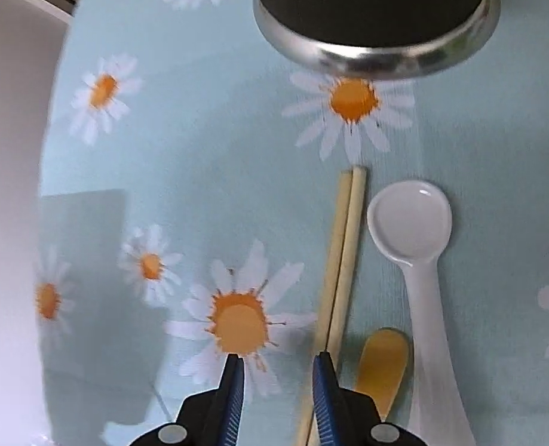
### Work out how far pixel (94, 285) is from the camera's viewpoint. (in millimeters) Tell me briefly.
Roughly 180 millimeters from the viewpoint.

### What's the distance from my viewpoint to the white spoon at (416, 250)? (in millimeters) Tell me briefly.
The white spoon at (416, 250) sits about 121 millimeters away.

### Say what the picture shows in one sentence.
A gripper is positioned over a daisy-patterned blue cloth with a pair of wooden sticks, a white spoon and a golden-tan rounded object on it.

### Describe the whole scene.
A pale blue surface printed with white and orange daisies fills most of the view. Two thin wooden sticks lie side by side near a white spoon, with a rounded golden-tan object between them lower down. Dark gripper fingers reach in from the bottom edge, and a dark object with a shiny metallic rim is partly visible at the top.

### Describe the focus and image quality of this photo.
Slightly soft and low in detail.

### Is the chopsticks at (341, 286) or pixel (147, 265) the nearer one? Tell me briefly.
The chopsticks at (341, 286) is closer to the camera.

